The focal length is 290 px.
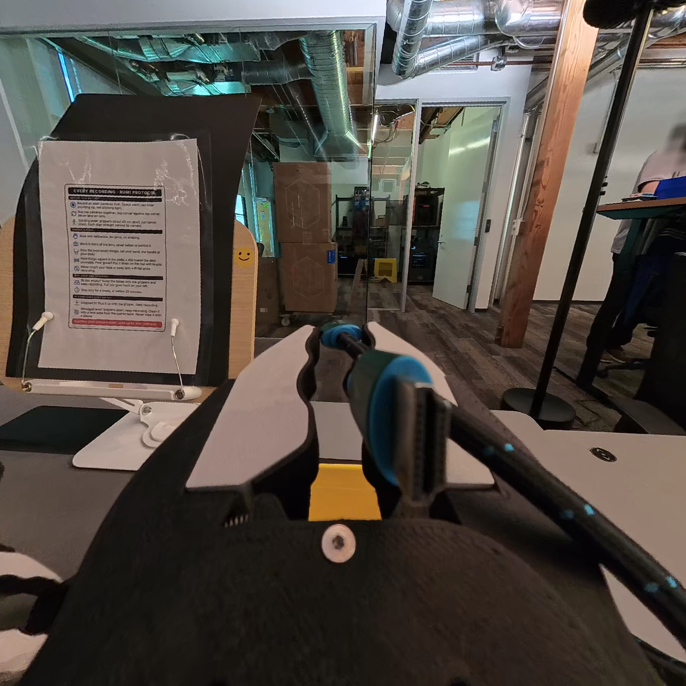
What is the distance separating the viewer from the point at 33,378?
1.196ft

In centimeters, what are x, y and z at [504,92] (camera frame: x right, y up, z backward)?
(175.3, 271.3, -312.0)

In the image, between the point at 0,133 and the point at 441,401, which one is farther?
the point at 0,133

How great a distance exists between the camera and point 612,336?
2402 millimetres

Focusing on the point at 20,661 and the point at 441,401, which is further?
the point at 20,661

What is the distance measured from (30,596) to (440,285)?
4.921m

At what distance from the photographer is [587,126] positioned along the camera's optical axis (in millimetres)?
3688

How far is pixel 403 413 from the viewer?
0.199ft

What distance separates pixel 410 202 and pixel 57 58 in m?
4.041

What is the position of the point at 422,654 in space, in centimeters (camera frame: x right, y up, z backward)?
(1.1, -4.2, -3.9)

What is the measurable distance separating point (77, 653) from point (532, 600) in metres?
0.066

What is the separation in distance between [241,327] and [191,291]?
7.7 centimetres

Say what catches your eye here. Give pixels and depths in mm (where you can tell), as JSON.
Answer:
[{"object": "desk", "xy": [653, 208], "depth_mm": 1535}, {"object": "black pole stand", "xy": [579, 259], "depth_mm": 1423}, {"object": "printed sheet", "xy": [118, 256], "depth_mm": 361}, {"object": "black HDMI cable", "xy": [556, 508]}]

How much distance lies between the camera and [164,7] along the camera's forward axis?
202.0cm

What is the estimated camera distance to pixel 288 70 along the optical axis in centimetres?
342.3

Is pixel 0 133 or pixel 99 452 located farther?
pixel 0 133

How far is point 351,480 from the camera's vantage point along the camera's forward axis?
294 millimetres

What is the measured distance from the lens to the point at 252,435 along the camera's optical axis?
7.5 cm
